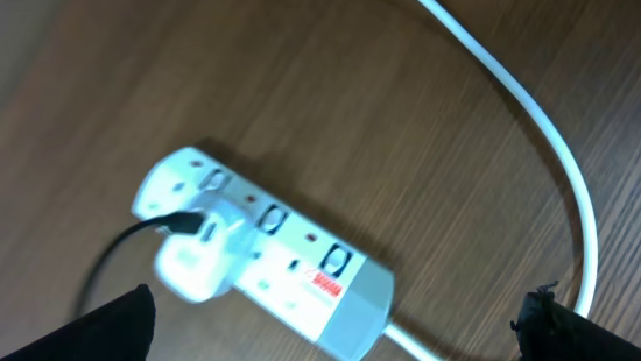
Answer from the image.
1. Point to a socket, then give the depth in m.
(338, 326), 0.249 m
